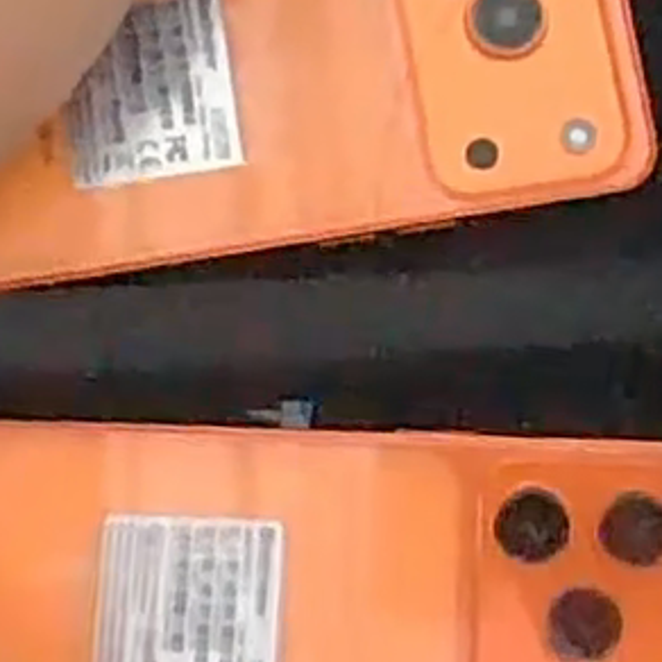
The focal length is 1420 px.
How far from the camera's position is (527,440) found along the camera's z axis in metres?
0.283

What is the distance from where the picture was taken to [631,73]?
0.291 meters

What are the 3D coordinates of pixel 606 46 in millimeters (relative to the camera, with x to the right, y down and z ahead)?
(58, -60, 293)

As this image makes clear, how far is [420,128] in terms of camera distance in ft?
0.972

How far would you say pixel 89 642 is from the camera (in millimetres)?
284

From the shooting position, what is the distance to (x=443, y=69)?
0.976 feet

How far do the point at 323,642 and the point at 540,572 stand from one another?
0.147 feet

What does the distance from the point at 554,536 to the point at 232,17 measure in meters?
0.128

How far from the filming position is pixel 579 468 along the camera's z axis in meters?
0.281

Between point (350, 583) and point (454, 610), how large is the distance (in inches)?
0.83

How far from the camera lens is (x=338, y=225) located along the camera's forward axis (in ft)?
0.964

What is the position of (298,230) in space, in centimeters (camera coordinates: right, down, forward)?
(-0.7, -2.1, 29.4)

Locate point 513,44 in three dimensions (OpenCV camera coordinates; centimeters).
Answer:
(3.8, -6.0, 29.5)

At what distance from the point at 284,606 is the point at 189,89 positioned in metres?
0.108

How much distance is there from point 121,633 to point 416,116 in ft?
0.393

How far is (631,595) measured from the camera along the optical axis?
27.6 centimetres

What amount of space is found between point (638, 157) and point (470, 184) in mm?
35

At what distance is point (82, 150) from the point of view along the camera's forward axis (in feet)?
0.982
